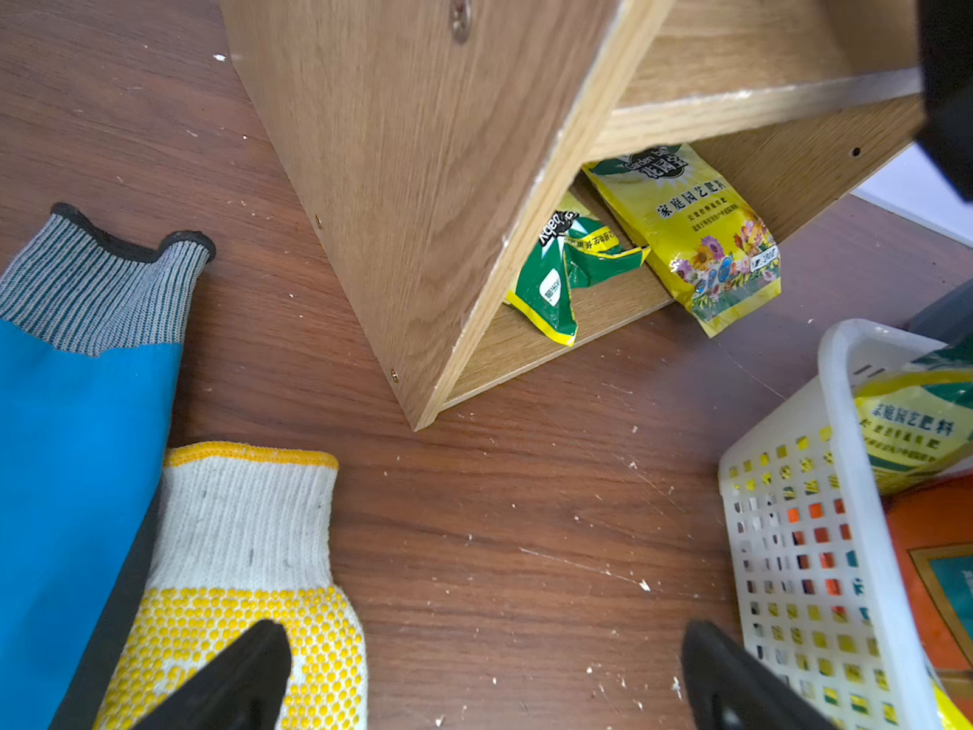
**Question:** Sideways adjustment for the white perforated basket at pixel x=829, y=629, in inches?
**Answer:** 6.1in to the right

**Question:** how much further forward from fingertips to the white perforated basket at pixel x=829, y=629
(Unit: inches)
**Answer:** 2.1in

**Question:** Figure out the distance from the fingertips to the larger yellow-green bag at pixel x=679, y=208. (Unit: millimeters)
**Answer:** 291mm

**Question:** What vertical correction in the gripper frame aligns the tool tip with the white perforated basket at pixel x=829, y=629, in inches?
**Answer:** 3.3in down

